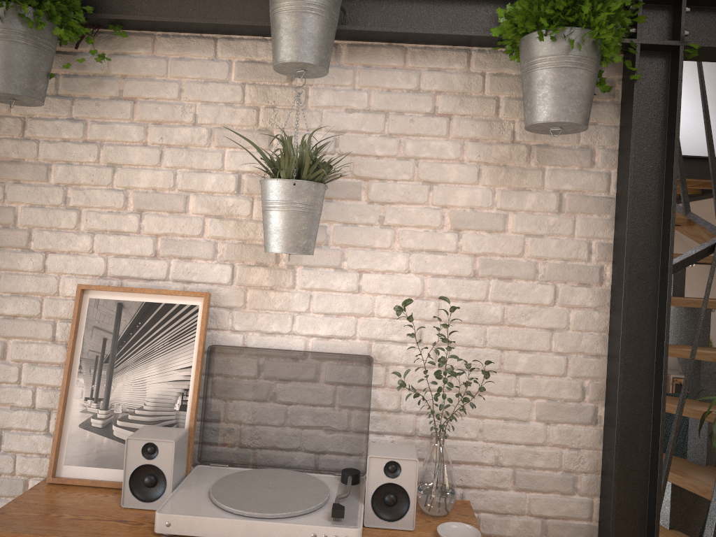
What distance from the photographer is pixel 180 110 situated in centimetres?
196

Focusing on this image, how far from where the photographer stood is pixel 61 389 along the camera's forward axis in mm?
1842

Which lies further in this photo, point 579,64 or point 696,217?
point 696,217

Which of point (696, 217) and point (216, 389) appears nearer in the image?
point (216, 389)

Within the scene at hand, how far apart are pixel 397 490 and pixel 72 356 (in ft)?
3.42

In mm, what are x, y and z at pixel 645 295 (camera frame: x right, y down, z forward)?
(858, 159, 1852)

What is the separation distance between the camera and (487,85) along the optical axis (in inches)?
75.8

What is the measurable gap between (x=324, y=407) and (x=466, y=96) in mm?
1058

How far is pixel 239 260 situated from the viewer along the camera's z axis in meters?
1.94

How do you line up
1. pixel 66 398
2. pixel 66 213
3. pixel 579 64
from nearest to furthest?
pixel 579 64, pixel 66 398, pixel 66 213

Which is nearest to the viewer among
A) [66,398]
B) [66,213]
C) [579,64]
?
[579,64]

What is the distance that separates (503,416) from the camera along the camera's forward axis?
190 centimetres

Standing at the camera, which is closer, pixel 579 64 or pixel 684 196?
pixel 579 64

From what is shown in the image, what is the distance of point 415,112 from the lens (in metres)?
1.93

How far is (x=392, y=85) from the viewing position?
1935 millimetres

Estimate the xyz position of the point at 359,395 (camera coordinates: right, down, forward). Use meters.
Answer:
(0.01, 0.47, 1.90)

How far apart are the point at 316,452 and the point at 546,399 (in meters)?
0.72

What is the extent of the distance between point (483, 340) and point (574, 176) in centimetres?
58

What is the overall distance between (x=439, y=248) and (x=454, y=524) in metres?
0.78

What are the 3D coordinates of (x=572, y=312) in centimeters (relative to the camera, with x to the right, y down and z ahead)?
(66, 22, 190)

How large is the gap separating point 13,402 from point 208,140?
1.03m

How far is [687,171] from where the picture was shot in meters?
4.27

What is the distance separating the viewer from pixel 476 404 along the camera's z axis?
1901mm
